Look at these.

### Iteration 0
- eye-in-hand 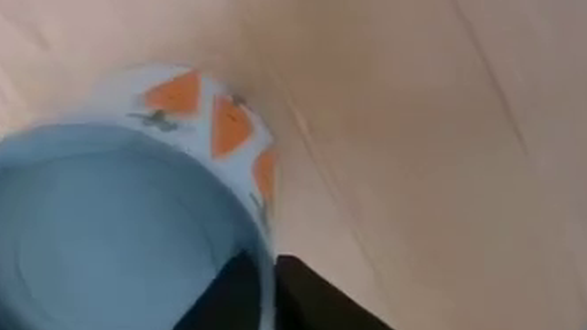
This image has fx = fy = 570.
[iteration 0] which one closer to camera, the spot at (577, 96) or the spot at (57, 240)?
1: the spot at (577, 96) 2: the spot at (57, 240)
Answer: 2
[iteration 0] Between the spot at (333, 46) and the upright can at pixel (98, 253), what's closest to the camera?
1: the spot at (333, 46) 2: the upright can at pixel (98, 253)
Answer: 2

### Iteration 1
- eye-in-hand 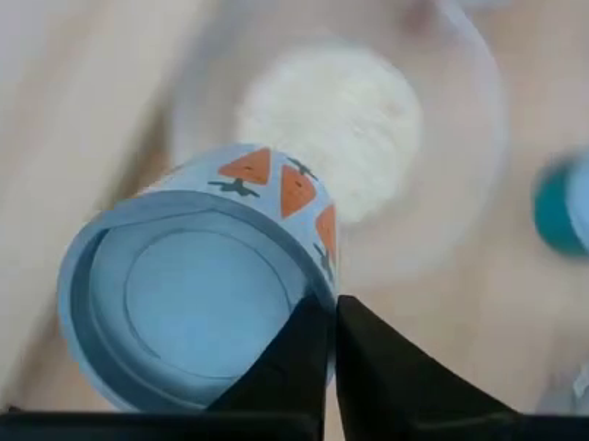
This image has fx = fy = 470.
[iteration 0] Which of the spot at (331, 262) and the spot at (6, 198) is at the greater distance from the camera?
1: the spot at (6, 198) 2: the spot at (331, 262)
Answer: 2
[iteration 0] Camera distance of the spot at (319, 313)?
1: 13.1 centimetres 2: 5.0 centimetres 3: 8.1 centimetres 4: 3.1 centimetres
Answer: 3
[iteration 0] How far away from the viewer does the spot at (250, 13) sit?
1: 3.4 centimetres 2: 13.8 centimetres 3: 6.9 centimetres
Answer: 2
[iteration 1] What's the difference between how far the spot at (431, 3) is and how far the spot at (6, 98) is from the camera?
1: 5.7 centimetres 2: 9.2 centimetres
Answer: 1
